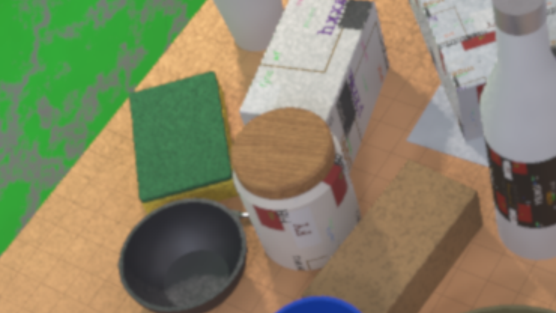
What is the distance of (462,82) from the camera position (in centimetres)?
83.8

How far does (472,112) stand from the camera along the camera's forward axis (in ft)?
2.806

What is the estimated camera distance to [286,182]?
76.6 cm

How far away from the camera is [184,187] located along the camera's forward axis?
883mm

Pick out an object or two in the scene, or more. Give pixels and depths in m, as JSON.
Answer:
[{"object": "box", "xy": [323, 66], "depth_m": 0.858}, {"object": "bowl", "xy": [184, 258], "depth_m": 0.872}]

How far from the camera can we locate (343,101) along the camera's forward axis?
854 mm

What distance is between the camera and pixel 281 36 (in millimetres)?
887

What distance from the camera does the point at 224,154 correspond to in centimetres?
89.3

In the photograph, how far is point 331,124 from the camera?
2.744 ft

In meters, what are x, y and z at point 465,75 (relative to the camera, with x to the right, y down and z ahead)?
(0.136, -0.058, 0.840)
